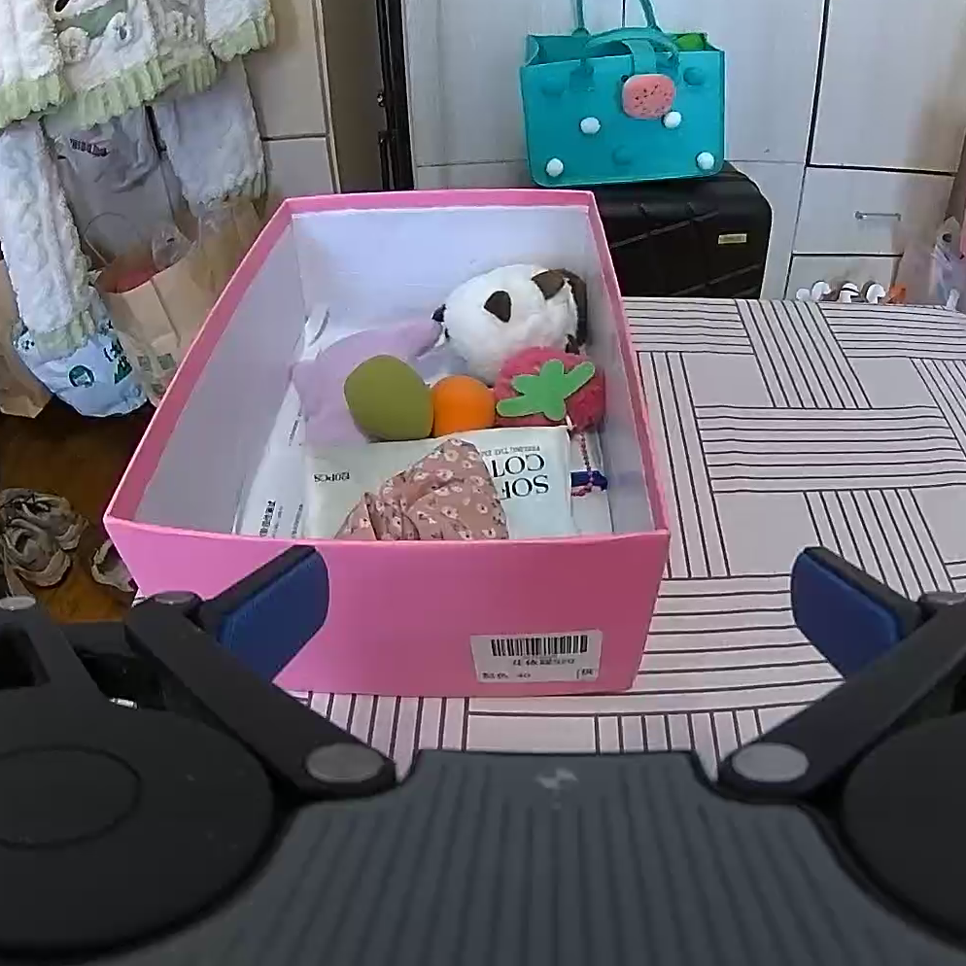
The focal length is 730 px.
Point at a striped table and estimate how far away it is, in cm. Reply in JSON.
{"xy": [859, 445], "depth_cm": 42.6}
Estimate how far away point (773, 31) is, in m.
1.067
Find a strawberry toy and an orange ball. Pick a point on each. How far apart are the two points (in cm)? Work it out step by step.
Strawberry toy: at (552, 387), depth ≈ 38.6 cm
Orange ball: at (463, 401), depth ≈ 37.7 cm
Offset in the image plane ≈ 4.7 cm
Depth offset = 38.6 − 37.7 = 0.9 cm
Straight-line distance = √(offset in the image plane² + depth offset²) = √(4.7² + 0.9²) = 4.8 cm
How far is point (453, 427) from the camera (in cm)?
37.1
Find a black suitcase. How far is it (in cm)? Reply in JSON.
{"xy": [689, 238], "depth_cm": 104.6}
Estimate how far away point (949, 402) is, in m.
0.463
